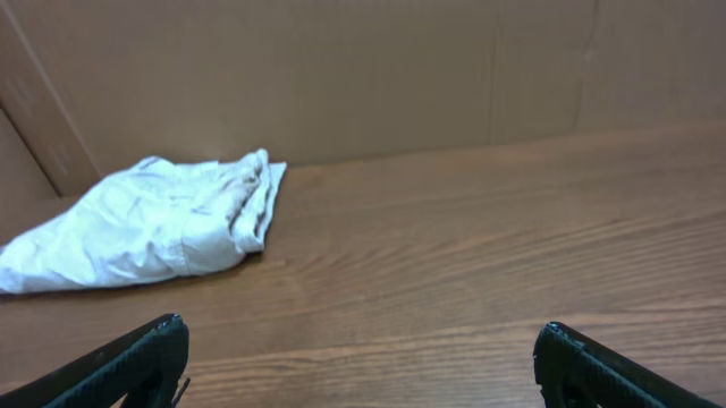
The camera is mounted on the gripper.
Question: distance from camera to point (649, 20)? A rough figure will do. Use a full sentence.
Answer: The picture puts point (649, 20) at a depth of 0.54 meters.

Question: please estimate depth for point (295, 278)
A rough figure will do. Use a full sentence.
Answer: From the look of it, point (295, 278) is 0.38 meters from the camera.

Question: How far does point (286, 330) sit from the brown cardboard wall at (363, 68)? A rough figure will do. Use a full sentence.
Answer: Measured in 3D, the distance from the brown cardboard wall at (363, 68) to point (286, 330) is 0.40 meters.

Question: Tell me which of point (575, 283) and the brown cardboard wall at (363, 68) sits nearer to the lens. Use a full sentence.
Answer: In the depth comparison of point (575, 283) and the brown cardboard wall at (363, 68), the closer one is point (575, 283).

